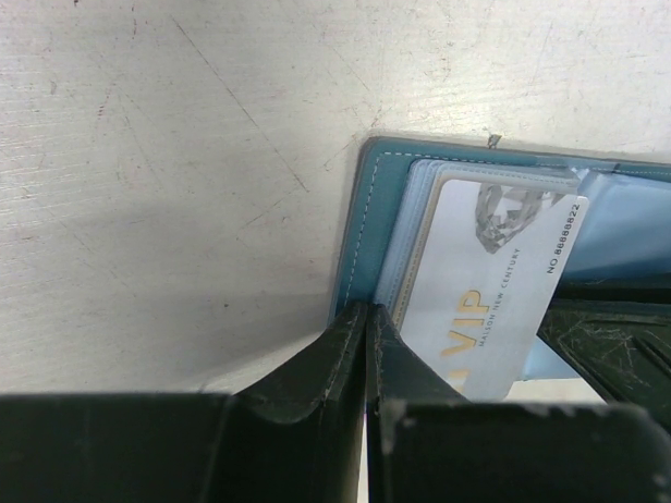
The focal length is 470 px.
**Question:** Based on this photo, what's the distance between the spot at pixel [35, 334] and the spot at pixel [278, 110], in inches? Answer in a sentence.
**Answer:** As the crow flies, the spot at pixel [35, 334] to the spot at pixel [278, 110] is 3.1 in.

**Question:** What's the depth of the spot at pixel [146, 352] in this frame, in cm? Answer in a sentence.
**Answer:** The camera sees the spot at pixel [146, 352] at a depth of 13.2 cm.

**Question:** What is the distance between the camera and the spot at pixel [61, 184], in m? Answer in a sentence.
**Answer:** From where the picture was taken, the spot at pixel [61, 184] is about 0.104 m away.

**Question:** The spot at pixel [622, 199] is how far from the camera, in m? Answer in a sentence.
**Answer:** Seen from the camera, the spot at pixel [622, 199] lies at a depth of 0.160 m.

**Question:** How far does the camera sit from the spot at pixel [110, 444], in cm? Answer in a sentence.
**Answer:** The camera is separated from the spot at pixel [110, 444] by 3.2 cm.

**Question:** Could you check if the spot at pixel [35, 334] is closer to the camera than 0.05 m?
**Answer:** No

